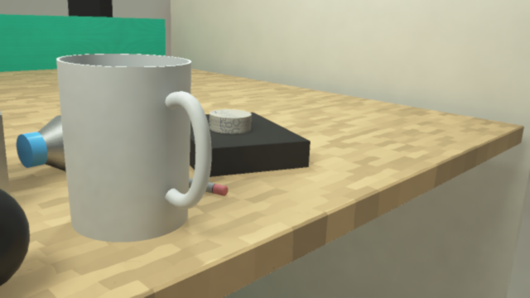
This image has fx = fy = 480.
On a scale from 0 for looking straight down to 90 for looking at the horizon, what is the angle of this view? 74 degrees
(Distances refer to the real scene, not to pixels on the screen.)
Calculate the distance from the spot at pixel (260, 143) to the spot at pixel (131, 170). 18.5 cm
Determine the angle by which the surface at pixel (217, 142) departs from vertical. 90 degrees
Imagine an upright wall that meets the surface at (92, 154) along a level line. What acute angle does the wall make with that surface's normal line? 89 degrees
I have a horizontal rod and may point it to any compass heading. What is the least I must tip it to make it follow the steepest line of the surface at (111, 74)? 90 degrees
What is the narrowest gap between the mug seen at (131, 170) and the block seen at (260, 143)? 6.0 cm
